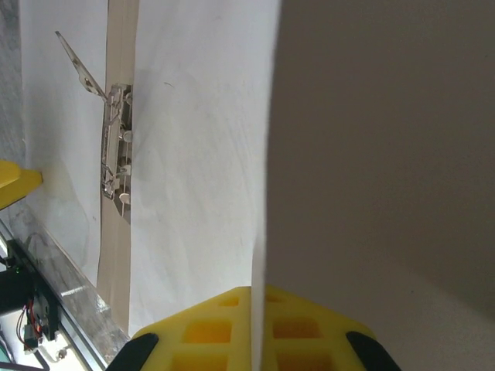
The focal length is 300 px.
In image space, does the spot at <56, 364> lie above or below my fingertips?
below
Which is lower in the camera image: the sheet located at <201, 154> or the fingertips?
the fingertips
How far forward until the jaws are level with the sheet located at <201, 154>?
3.7 in
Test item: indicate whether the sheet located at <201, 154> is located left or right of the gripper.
left
